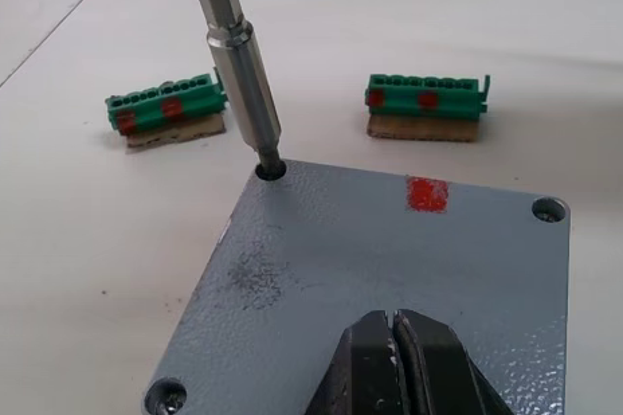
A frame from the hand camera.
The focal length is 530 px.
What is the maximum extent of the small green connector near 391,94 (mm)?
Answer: 48 mm
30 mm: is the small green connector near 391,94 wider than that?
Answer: no
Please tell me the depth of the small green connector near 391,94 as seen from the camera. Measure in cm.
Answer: 21 cm
